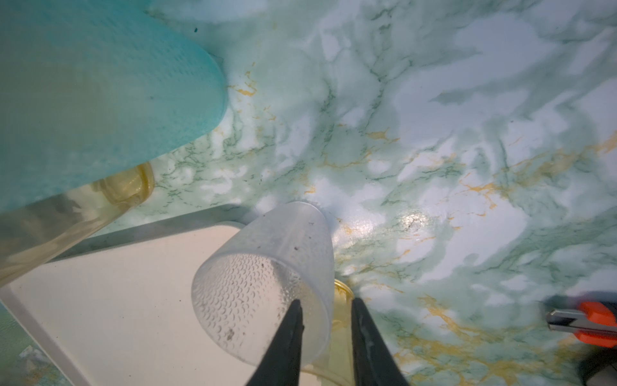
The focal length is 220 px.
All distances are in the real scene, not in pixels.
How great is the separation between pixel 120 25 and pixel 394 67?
0.133 meters

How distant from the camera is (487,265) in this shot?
0.539ft

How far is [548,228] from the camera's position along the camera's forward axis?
0.149 metres

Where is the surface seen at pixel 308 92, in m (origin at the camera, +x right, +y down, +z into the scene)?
(-0.011, -0.060, 0.145)

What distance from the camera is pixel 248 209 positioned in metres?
0.183

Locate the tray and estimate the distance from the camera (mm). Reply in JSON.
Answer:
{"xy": [116, 284], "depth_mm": 238}

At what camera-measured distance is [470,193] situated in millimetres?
149

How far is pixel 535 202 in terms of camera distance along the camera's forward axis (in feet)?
0.474

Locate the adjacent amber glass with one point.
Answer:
(342,290)

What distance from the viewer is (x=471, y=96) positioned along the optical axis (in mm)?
131

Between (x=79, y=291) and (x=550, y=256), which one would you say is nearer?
(x=550, y=256)

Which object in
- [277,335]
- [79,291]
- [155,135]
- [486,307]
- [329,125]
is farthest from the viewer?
[79,291]

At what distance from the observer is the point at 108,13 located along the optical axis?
0.083 metres

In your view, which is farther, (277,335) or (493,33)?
(493,33)

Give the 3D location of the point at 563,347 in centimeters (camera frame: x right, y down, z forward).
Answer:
(19.5, 12.4, 17.7)

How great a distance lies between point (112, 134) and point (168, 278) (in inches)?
7.57

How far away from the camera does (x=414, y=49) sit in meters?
0.128

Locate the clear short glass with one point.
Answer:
(267,254)

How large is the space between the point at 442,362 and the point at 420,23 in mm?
261

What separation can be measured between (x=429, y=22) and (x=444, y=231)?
128mm
